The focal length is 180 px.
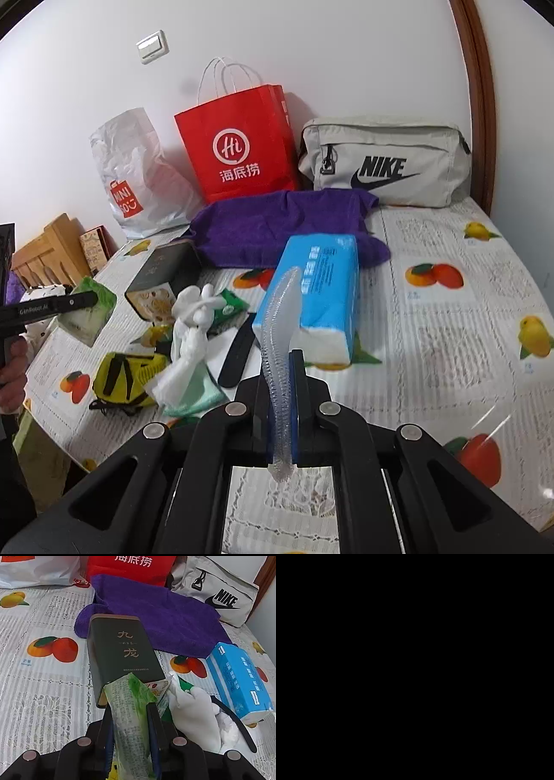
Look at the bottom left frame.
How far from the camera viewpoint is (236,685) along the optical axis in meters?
0.27

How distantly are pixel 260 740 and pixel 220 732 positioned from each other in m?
0.16

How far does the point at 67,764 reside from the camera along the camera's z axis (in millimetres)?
60

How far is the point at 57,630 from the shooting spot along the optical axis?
0.28 m

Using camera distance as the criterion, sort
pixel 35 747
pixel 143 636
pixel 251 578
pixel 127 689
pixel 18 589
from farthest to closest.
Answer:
pixel 251 578, pixel 18 589, pixel 143 636, pixel 35 747, pixel 127 689

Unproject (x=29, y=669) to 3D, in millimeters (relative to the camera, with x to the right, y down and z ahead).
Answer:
(-154, 3, 222)

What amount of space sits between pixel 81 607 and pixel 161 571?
0.814ft

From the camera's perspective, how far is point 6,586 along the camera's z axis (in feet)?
1.01

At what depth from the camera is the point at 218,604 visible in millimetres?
493

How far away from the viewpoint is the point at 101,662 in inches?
7.80

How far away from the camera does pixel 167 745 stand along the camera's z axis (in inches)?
3.00

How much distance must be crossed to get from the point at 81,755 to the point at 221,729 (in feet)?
0.62

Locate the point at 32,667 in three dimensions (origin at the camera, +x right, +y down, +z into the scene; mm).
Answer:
(-152, 0, 227)

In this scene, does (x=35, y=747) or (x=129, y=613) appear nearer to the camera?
(x=35, y=747)

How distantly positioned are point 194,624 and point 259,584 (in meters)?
0.52

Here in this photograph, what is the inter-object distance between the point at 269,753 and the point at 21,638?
504mm

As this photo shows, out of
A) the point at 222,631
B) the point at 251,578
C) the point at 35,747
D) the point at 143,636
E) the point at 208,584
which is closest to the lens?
the point at 35,747

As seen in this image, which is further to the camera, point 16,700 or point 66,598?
point 66,598

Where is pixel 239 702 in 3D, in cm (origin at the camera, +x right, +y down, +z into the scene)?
(16.9, 5.8, 26.0)

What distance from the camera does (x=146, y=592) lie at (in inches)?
17.06

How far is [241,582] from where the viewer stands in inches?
19.05

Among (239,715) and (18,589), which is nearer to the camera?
(239,715)

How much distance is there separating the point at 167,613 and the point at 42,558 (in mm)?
320
